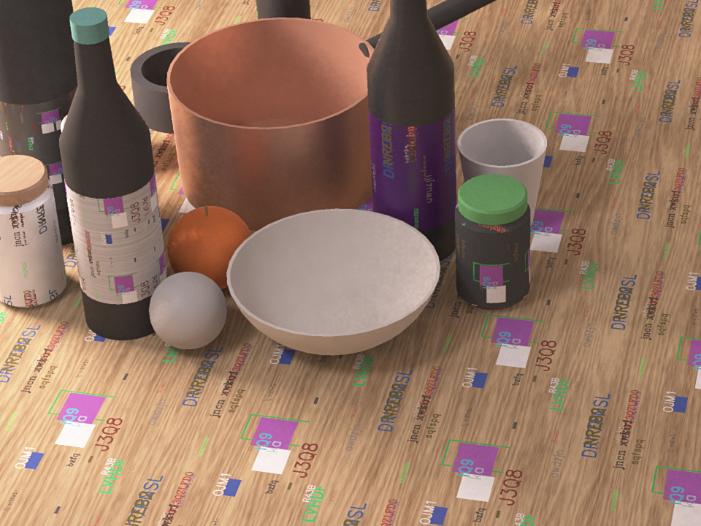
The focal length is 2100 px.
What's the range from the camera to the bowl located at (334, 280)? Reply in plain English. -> About 6.1 ft.
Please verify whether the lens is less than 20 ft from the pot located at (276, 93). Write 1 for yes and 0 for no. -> 1
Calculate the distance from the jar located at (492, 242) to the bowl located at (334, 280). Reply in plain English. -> Approximately 0.5 ft.
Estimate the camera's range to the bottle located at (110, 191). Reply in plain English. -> Maybe 5.7 ft.
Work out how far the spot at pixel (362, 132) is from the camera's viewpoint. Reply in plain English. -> Maybe 6.3 ft.
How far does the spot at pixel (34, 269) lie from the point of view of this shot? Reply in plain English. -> The camera is 6.0 ft from the spot at pixel (34, 269).
